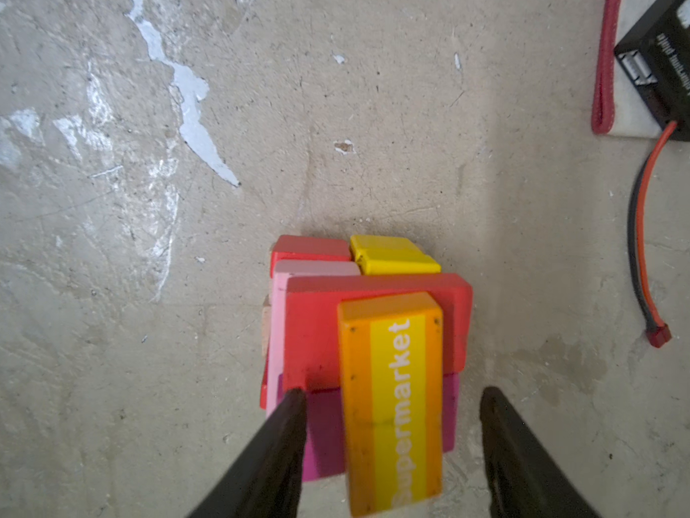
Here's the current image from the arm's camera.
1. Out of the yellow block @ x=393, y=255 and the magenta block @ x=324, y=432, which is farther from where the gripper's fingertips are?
the yellow block
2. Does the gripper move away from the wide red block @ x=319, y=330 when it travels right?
yes
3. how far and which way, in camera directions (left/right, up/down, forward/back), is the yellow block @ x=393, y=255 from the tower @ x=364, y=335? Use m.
right by 0.008 metres; up by 0.016 metres; forward by 0.038 metres
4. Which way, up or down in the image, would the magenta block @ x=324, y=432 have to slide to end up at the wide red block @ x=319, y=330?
up
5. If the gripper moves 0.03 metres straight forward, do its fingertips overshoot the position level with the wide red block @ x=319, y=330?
yes
